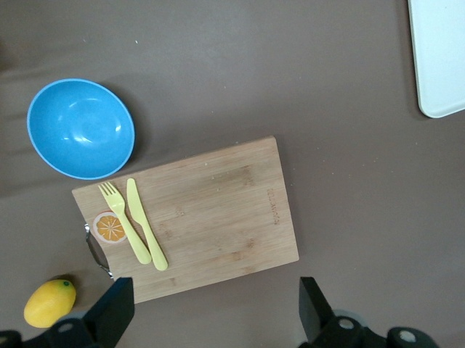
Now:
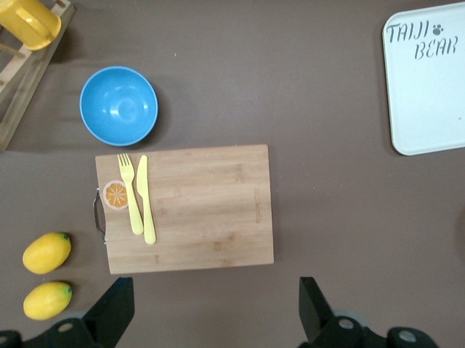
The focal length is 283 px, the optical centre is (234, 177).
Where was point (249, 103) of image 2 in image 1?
[244, 88]
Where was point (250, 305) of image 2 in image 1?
[279, 301]
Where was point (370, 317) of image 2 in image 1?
[401, 285]
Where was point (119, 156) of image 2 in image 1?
[100, 185]
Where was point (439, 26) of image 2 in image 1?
out of view
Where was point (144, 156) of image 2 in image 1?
[130, 180]
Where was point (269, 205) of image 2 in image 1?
[286, 203]
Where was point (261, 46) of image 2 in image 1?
[247, 9]
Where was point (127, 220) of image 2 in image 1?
[130, 251]
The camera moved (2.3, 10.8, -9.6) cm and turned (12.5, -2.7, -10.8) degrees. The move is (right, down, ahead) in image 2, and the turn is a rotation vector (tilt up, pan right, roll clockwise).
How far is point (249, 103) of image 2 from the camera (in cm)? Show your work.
Match in image 1: (244, 88)
Lens distortion: small
Corrected for the turn = (244, 88) rotated by (-12.5, 2.7, 10.8) degrees = (267, 156)
Parallax in y = 156 - 103 = 53 px
Pixels from centre = 156 - 177 = -21 px
Depth = (focal length × move down - pixels from centre × move ahead) / parallax = (283 × 10.8 - (-21) × (-9.6)) / 53 = (3056.4 - 201.6) / 53 = 2854.8 / 53 = 53.9 cm
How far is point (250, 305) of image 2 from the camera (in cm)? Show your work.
Match in image 1: (279, 301)
Lens distortion: small
Corrected for the turn = (279, 301) rotated by (-12.5, 2.7, 10.8) degrees = (266, 394)
Parallax in y = 394 - 305 = 89 px
Pixels from centre = 394 - 177 = 217 px
Depth = (focal length × move down - pixels from centre × move ahead) / parallax = (283 × 10.8 - 217 × (-9.6)) / 89 = (3056.4 - (-2083.2)) / 89 = 5139.6 / 89 = 57.7 cm
